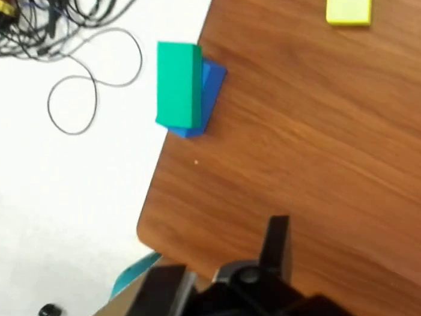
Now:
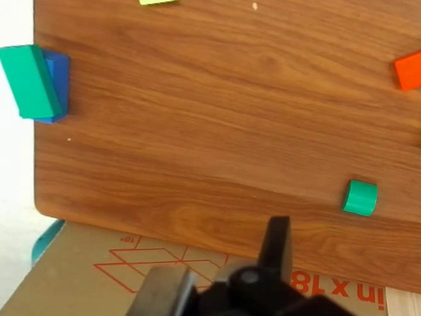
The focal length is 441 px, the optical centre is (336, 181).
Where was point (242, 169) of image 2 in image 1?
[385, 246]
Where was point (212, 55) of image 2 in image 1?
[391, 96]
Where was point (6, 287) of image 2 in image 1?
[83, 310]
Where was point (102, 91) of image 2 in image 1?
[250, 115]
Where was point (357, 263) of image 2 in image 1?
out of view
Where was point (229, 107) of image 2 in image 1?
[393, 164]
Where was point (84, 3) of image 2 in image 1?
[263, 13]
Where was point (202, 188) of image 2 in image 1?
[328, 258]
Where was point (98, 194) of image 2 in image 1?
[206, 234]
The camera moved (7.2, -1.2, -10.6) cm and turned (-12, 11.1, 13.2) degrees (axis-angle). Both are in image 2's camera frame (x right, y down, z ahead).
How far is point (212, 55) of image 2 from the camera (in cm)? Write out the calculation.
Match in image 1: (391, 96)
Lens distortion: small
With the camera's turn undone = (391, 96) rotated by (12, -11.1, -13.2) degrees = (273, -6)
Shift in x = 273 - 212 = 61 px
Pixels from centre = 273 - 336 = -63 px
Depth = (focal length · move right - pixels from centre · move ahead) / shift = (441 · 7.2 - (-63) · (-10.6)) / 61 = (3175.2 - 667.8) / 61 = 2507.4 / 61 = 41.1 cm
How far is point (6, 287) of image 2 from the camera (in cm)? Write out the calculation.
Match in image 1: (83, 310)
Lens distortion: small
With the camera's turn undone = (83, 310) rotated by (12, -11.1, -13.2) degrees = (4, 293)
Shift in y = 293 - 287 = 6 px, too small to triangulate
Depth ≈ 152.8 cm
